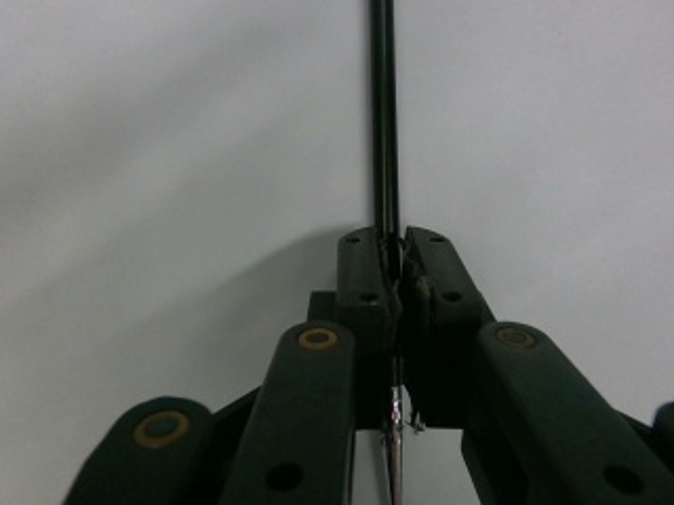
Q1. By what amount is the surface at column 140, row 182 deeper than the surface at column 380, row 384?
A) 2 cm B) 3 cm
A1. B)

Q2. Give me the depth of the surface at column 418, row 68.
A) 29 cm B) 11 cm C) 18 cm D) 48 cm
A2. B)

Q3. What's the depth of the paintbrush at column 384, row 116 in this frame?
A) 11 cm B) 6 cm C) 4 cm
A3. A)

Q4. Compute the depth of the table at column 112, row 158 in camera coordinates.
A) 11 cm B) 18 cm
A4. A)

Q5. What depth does the camera see the surface at column 110, row 415 at?
A) 11 cm B) 5 cm C) 2 cm
A5. A)

Q6. How far does the camera sit from the surface at column 228, row 238?
A) 7 cm B) 4 cm C) 11 cm D) 18 cm
A6. C)

